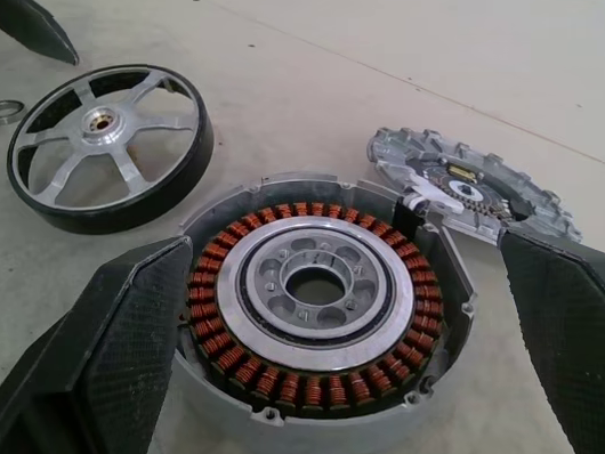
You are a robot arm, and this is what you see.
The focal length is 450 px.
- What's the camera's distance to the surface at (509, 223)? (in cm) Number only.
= 17.1
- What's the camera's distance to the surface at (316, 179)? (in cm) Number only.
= 17.1
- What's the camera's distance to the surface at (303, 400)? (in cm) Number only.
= 11.5
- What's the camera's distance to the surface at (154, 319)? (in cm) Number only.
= 7.8
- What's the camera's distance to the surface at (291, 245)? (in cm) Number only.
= 15.1
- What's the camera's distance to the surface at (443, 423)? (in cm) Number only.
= 13.4
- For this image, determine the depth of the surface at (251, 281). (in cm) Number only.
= 13.8
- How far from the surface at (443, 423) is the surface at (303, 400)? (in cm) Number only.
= 4.8
